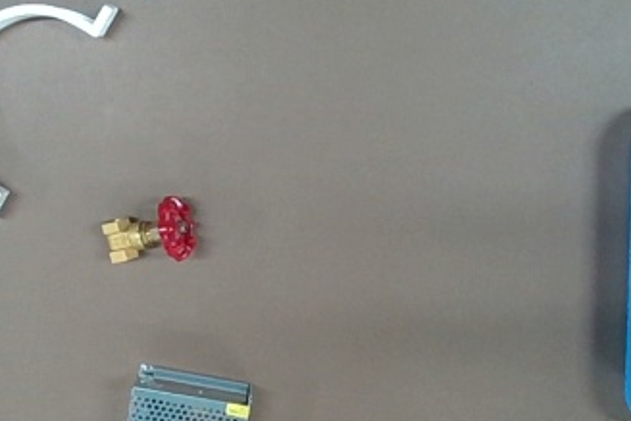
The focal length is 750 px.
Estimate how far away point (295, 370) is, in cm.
64.4
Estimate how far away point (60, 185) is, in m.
0.625
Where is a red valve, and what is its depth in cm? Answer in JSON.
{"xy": [177, 225], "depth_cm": 58.5}
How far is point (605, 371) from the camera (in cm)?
62.8
